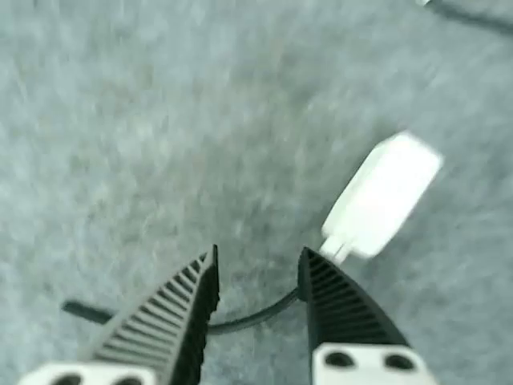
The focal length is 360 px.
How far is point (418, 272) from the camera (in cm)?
16.0
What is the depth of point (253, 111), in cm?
17.4
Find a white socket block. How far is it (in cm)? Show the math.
Pixel: (384, 196)
Edges: (349, 182), (405, 220)
Size in pixels = √((405 − 349)² + (220 − 182)²) = 68 px
Actual size ≈ 2.9 cm
Depth = focal length × actual size ÷ size in pixels = 360 × 2.9 ÷ 68 = 15.4 cm
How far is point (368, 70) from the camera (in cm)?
17.7
